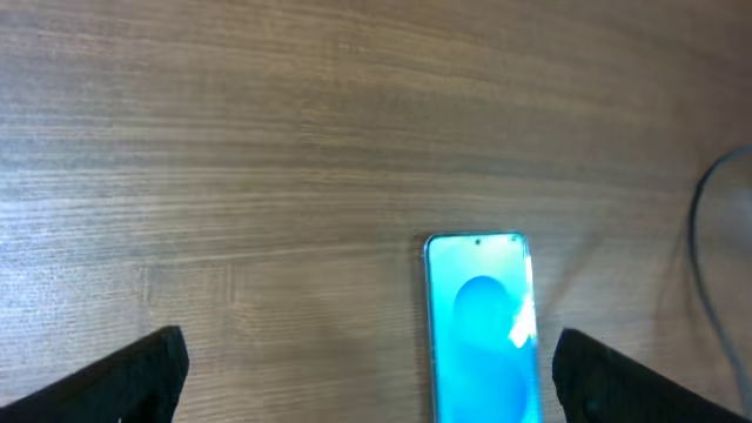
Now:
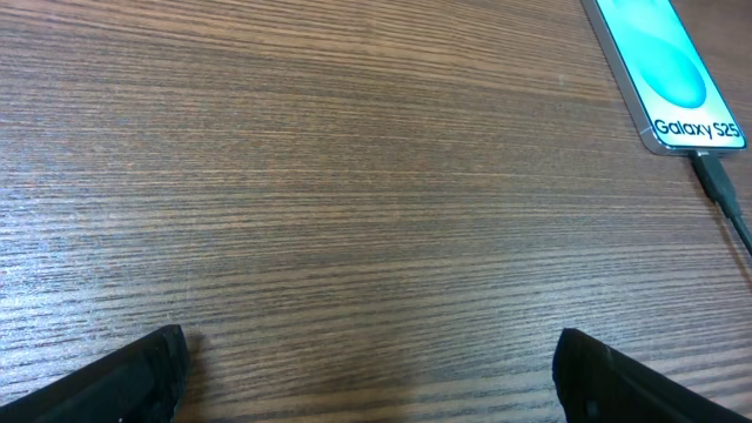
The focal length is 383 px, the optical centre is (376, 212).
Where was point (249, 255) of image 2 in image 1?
out of view
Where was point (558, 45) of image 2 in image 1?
[366, 382]
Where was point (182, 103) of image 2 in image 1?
out of view
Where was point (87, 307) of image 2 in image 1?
out of view
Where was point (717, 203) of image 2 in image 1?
out of view
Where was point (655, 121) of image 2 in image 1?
out of view
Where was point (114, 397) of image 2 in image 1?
on the gripper
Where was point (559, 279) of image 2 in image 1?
out of view
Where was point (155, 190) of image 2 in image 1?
out of view
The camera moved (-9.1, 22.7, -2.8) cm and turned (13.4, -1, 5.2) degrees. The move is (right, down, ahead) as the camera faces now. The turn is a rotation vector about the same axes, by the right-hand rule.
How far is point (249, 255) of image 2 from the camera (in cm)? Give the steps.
Match in image 1: out of view, so can't triangulate
Depth by eye ≈ 11.5 cm
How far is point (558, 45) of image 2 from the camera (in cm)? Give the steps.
Match in image 1: (366, 382)
Lens distortion: small
Corrected for the turn = (366, 382) rotated by (-13.4, 1, -5.2) degrees = (394, 504)
Parallax in y = 504 − 45 = 459 px
Pixels from centre = 504 − 212 = 292 px
Depth = (focal length × move down − pixels from centre × move ahead) ÷ parallax = (383 × 22.7 − 292 × (-2.8)) ÷ 459 = (8694.1 − (-817.6)) ÷ 459 = 9511.7 ÷ 459 = 20.7 cm
